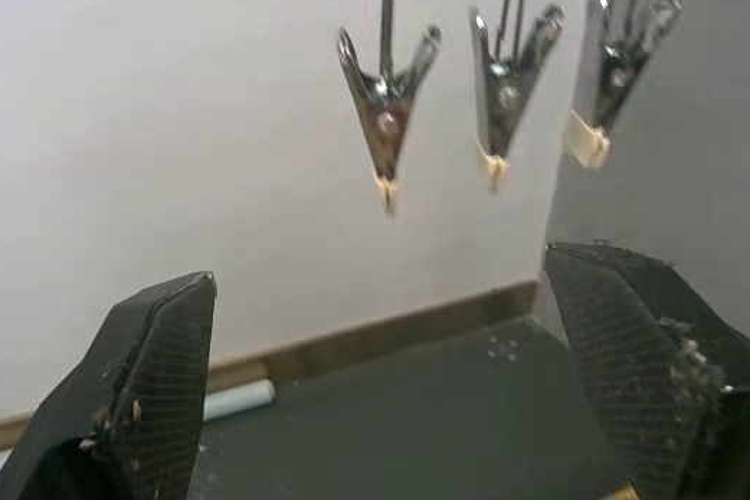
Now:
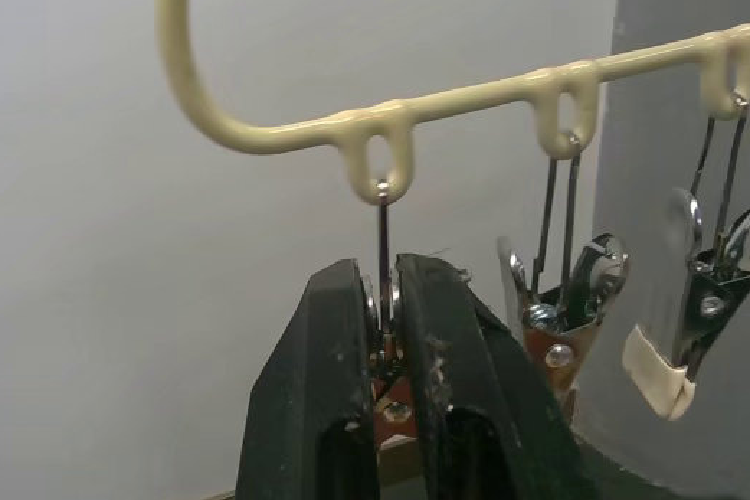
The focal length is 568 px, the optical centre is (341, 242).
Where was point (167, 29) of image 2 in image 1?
out of view
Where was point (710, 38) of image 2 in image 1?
out of view
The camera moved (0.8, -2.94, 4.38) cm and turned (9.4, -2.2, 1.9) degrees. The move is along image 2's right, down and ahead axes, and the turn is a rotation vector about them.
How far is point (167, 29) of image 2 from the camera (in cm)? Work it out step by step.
In image 1: out of view, so can't triangulate
Depth ≈ 11.5 cm
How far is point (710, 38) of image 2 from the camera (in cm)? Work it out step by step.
In image 1: out of view, so can't triangulate
Depth ≈ 13.0 cm
